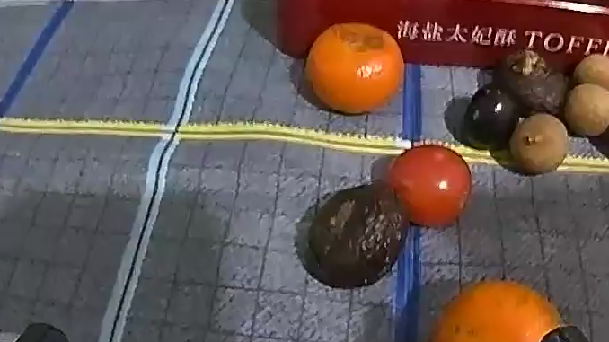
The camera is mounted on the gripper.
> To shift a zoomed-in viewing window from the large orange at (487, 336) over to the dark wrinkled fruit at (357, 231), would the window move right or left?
left
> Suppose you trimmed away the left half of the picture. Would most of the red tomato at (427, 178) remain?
yes
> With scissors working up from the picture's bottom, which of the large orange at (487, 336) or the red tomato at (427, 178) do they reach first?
the large orange
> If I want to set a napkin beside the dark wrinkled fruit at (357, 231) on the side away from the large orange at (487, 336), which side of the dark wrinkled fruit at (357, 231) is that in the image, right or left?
left
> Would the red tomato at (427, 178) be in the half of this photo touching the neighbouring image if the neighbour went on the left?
no
